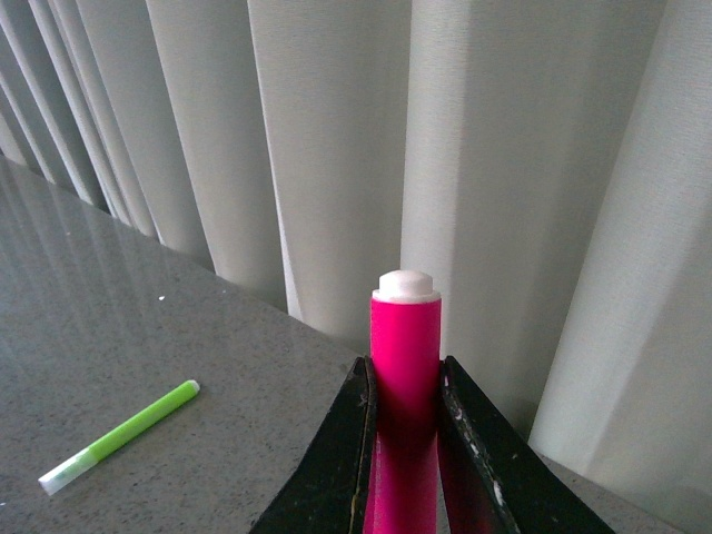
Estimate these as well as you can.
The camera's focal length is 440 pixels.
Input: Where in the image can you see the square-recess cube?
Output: No square-recess cube in view, so I can't say.
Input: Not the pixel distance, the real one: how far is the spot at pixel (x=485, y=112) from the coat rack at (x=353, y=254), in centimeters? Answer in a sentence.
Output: I don't see any coat rack in this image.
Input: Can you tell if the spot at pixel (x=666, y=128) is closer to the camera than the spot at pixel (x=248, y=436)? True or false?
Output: true
